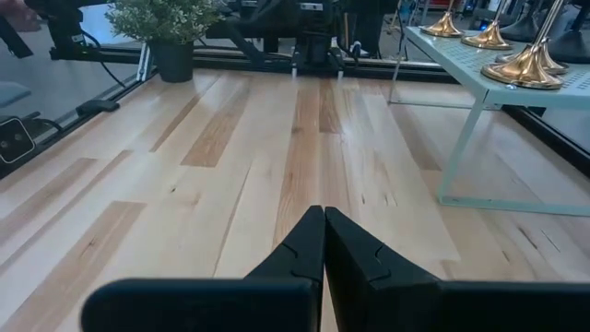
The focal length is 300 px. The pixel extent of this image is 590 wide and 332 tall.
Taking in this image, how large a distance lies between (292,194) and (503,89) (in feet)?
0.732

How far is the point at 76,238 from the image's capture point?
0.892 feet

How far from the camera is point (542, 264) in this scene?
273 millimetres

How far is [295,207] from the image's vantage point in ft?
1.053

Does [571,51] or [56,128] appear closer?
[571,51]

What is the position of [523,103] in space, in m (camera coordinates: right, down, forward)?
(0.198, -0.056, 0.258)

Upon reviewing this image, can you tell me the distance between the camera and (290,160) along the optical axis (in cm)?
39.8

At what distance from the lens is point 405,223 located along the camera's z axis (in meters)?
0.309

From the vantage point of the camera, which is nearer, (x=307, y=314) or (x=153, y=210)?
(x=307, y=314)

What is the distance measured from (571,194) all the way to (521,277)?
7.37 inches

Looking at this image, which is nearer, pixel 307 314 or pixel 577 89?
pixel 307 314

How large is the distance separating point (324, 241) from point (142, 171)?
1.120 ft

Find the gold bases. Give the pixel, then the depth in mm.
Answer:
[527, 66], 268 mm

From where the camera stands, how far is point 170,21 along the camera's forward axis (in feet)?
1.684

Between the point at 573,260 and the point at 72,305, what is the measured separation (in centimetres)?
43.2

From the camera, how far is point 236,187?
0.344 metres

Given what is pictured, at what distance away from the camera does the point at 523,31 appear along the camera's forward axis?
1.450 ft

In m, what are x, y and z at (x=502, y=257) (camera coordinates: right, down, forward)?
(0.194, 0.084, 0.277)
